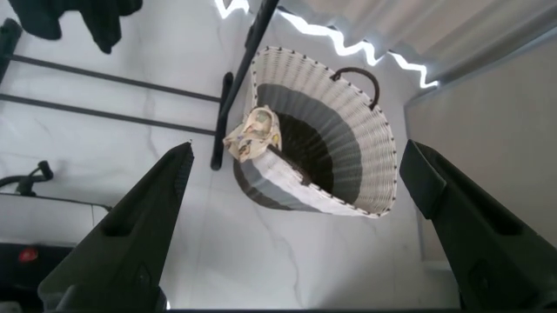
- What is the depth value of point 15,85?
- 881 mm
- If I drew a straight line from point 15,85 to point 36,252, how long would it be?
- 605 mm
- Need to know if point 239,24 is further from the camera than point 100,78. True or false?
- true
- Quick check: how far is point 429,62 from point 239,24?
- 1037 mm
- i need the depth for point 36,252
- 593 mm
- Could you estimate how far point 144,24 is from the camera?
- 1090 mm
